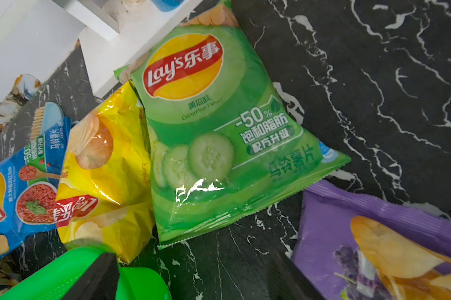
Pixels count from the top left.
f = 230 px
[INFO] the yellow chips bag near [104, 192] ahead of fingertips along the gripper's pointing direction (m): 0.131
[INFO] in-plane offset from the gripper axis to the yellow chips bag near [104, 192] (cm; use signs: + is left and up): 9.6, -7.7
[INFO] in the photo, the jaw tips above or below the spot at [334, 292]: above
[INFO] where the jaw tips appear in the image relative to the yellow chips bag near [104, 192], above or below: below
